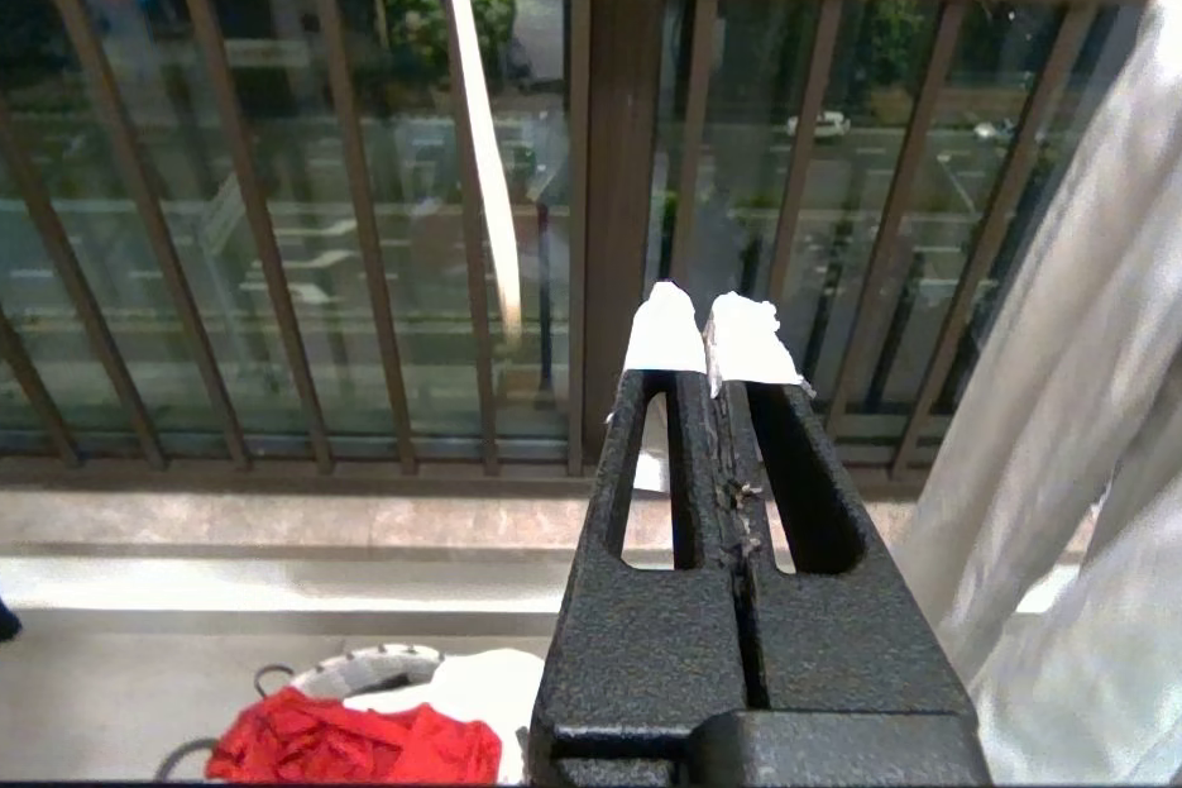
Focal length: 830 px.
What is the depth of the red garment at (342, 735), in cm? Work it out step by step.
Actual size ≈ 31.5 cm
Edges: (224, 735), (497, 737)
Size in pixels = √((497 − 224)² + (737 − 735)²) = 273 px
Distance from the camera = focal length × actual size ÷ size in pixels = 830 × 31.5 ÷ 273 = 95.8 cm
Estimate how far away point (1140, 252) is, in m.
0.46
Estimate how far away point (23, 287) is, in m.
1.06
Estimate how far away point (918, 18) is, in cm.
84.1
